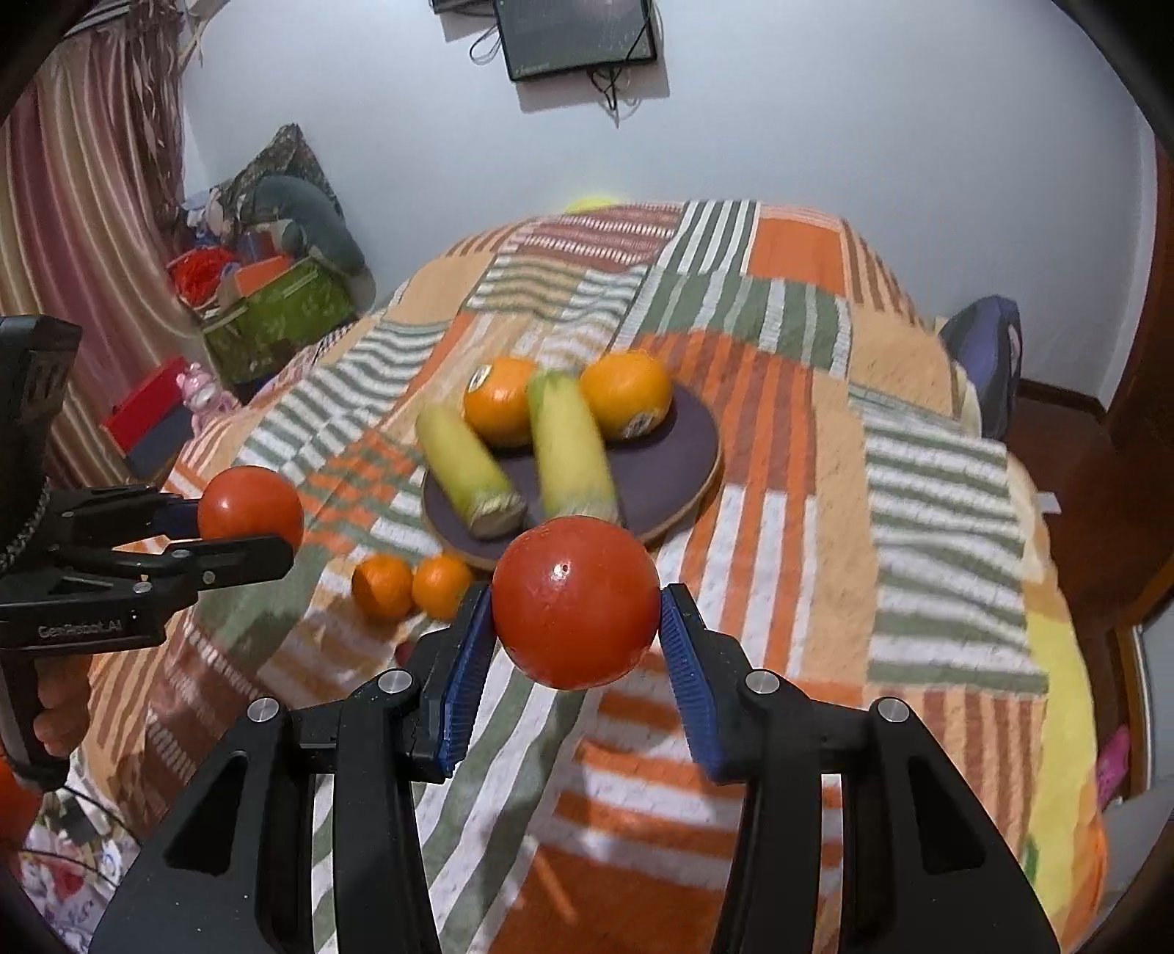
1. is the red tomato at (577, 584) thinner than 0.09 m across
1: No 2: Yes
2: Yes
2. I want to know how far the dark round plate at (662, 472) is from the camera.
1: 0.06 m 2: 0.26 m 3: 0.16 m 4: 0.10 m
2: 0.26 m
